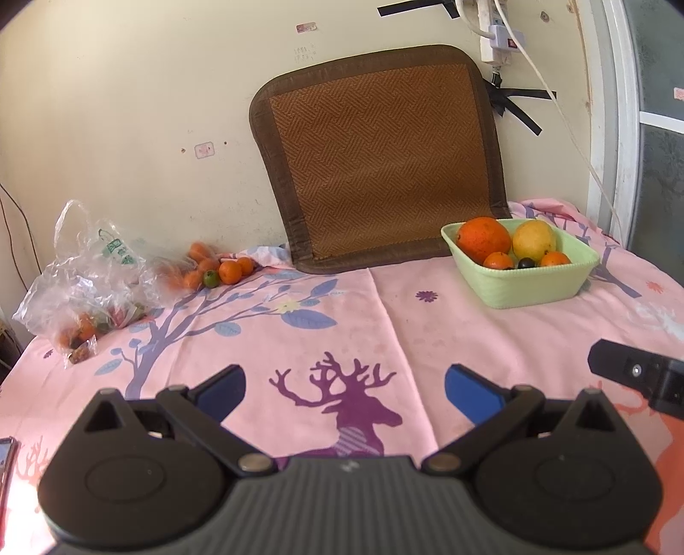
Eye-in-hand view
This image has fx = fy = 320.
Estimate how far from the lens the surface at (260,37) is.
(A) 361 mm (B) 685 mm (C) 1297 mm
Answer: A
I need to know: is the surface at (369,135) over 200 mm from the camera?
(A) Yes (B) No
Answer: A
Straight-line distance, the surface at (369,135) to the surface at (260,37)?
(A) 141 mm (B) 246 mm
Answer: B
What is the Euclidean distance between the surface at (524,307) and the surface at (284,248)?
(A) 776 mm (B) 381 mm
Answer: B
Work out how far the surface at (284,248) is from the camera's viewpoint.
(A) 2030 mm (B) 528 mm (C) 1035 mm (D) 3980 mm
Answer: B
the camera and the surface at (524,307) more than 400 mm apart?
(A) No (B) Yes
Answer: A
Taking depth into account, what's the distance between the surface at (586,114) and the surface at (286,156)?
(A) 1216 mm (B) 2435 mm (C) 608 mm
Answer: C
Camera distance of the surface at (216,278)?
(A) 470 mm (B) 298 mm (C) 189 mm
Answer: A
